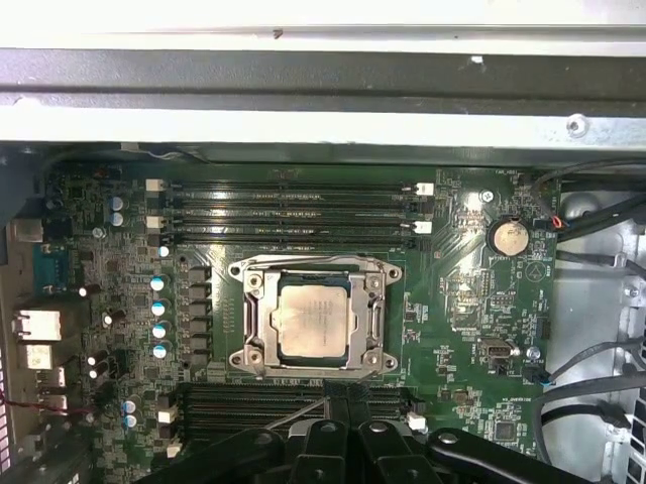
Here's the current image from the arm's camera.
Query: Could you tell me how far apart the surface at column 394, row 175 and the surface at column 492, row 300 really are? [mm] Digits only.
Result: 97
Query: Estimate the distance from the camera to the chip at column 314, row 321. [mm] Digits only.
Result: 237
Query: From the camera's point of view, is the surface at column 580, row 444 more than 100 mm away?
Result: yes
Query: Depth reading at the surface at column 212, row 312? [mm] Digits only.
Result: 245
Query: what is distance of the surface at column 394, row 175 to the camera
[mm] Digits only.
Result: 232
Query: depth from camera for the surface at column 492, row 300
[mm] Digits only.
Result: 242
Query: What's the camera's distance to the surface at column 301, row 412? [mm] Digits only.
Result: 242
